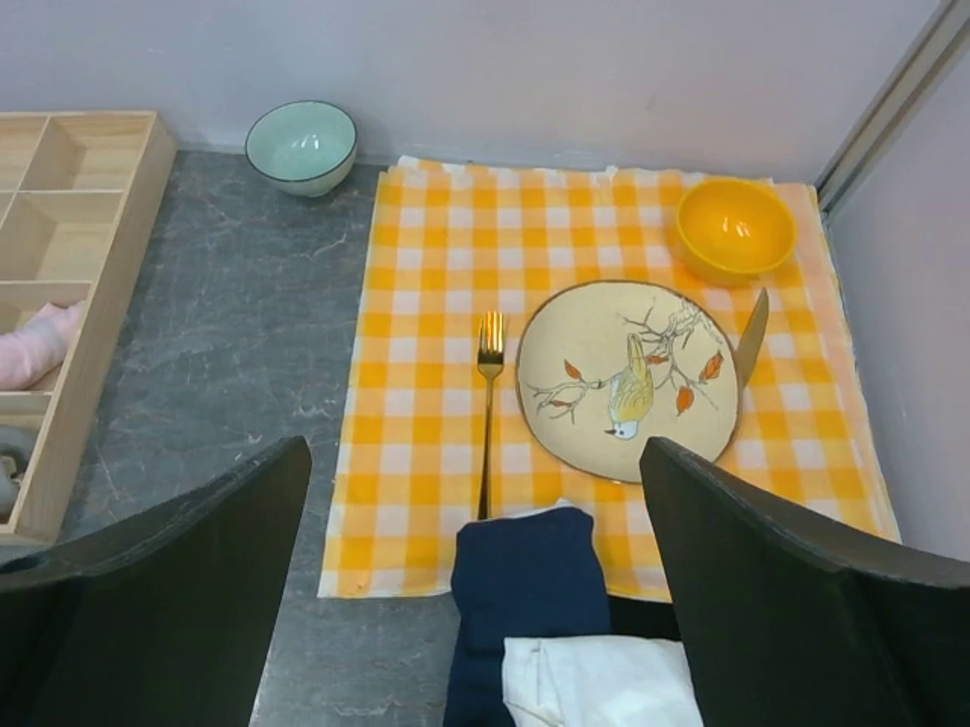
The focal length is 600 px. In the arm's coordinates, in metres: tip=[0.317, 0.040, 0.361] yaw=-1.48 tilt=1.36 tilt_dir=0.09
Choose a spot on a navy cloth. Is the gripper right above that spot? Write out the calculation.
Navy cloth: at (526, 579)
Going straight down, the gripper lands at: (485, 600)
Gap right in the picture: about 0.030 m
Gap up in the picture: about 0.013 m
Picture right, in the arm's axes = (cos(yaw), sin(yaw)) = (cos(-1.48), sin(-1.48)) = (0.091, -0.996)
Picture up, in the arm's axes = (-sin(yaw), cos(yaw)) = (0.996, 0.091)
Move = gap right * picture right + gap up * picture up = 0.030 * (0.091, -0.996) + 0.013 * (0.996, 0.091) = (0.016, -0.029) m
Goal = tip + move = (0.317, 0.040) + (0.016, -0.029) = (0.333, 0.011) m
Length of the move = sqrt(0.016^2 + (-0.029)^2) = 0.033 m
Lined up (within 0.02 m)? 0.033 >= 0.02, so no
